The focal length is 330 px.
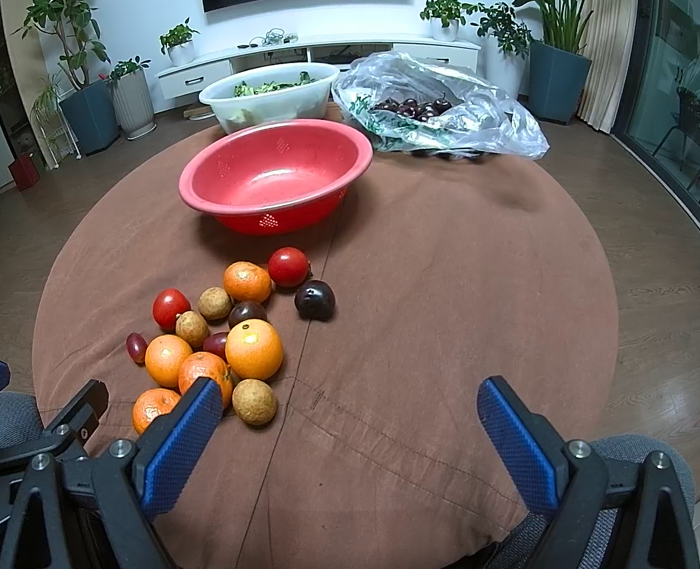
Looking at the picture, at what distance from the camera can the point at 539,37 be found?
140.9cm

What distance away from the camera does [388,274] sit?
0.268m

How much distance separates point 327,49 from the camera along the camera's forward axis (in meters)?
1.696

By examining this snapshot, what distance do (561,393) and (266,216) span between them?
0.266m

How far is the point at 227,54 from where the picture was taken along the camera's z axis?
1571 mm

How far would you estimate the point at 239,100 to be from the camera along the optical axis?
0.379 metres

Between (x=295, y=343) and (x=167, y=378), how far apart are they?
3.66 inches

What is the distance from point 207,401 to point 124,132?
278.7 centimetres

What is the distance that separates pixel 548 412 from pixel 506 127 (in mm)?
277

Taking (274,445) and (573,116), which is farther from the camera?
(573,116)

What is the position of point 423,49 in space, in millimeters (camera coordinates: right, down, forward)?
(422, -1350, 1520)

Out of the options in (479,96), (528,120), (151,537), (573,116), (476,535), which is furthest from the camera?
(573,116)

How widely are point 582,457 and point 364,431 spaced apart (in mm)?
142

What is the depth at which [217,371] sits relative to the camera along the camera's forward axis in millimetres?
182

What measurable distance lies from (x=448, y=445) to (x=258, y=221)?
224 millimetres

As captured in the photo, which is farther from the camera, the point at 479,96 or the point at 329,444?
the point at 479,96

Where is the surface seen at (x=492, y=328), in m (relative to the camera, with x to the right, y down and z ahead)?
(0.107, 0.032, 0.230)

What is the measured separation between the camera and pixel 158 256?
298 millimetres

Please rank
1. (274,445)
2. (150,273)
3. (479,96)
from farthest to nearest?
(479,96), (150,273), (274,445)

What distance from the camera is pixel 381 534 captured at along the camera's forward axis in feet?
0.468

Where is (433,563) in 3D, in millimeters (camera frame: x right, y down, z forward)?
(46, 152, 128)

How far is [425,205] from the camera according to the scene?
33.1 cm

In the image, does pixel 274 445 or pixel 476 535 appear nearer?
pixel 476 535
